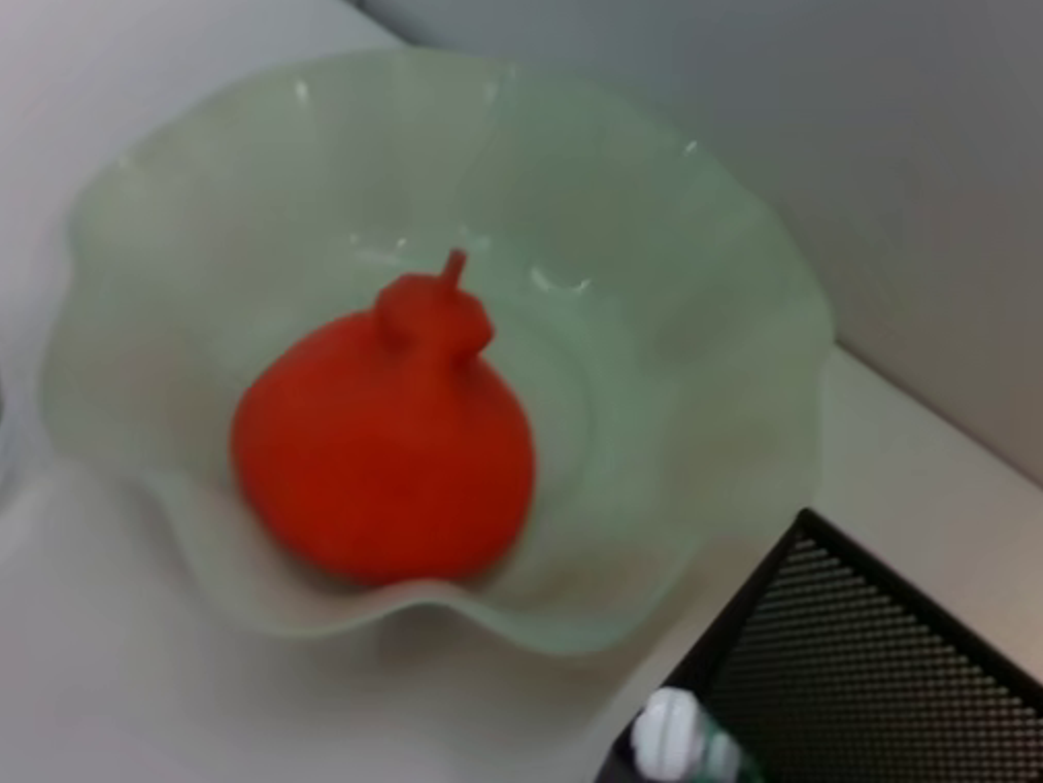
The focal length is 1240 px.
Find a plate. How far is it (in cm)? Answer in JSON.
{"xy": [668, 351], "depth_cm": 41.9}
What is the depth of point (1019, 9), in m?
0.355
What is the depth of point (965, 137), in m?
0.387
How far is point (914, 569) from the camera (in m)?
0.402
